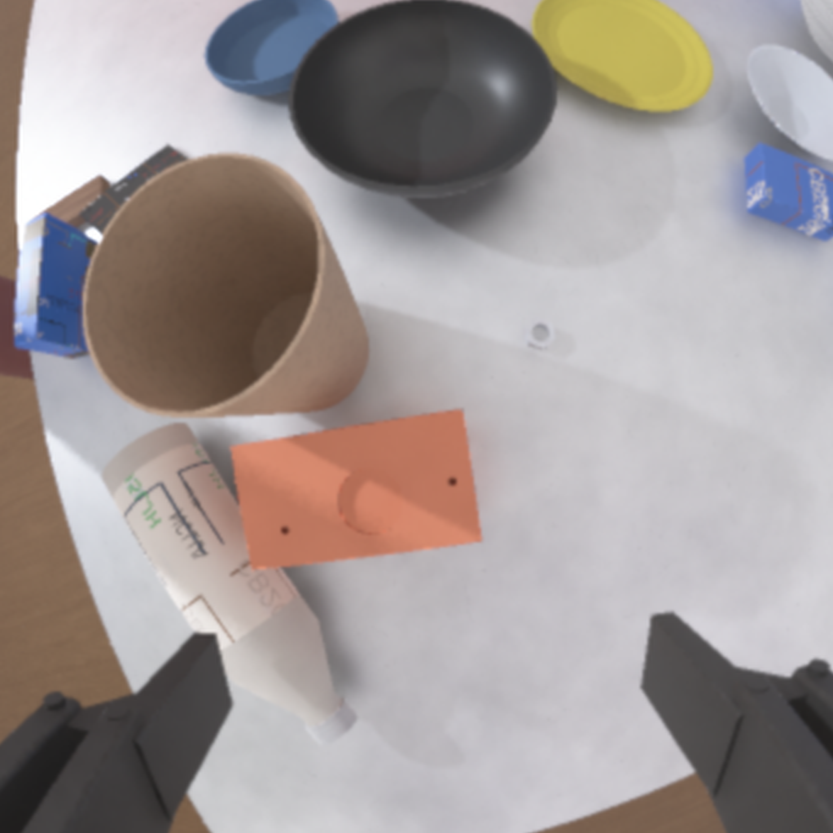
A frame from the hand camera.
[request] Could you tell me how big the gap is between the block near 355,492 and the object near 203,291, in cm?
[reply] 1.1 centimetres
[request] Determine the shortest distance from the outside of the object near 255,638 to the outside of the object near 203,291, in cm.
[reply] 4.1 centimetres
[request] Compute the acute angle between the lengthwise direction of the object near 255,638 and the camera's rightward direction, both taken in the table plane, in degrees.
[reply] 55°
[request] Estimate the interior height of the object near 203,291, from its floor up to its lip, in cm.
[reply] 14.7 centimetres
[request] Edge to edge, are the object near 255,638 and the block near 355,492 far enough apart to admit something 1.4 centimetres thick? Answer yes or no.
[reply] no
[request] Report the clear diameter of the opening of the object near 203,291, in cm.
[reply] 9.2 centimetres
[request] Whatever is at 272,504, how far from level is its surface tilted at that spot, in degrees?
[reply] 0°
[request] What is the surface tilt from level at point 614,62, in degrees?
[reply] 0°
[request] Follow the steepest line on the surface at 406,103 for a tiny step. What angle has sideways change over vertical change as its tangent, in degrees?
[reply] 89°
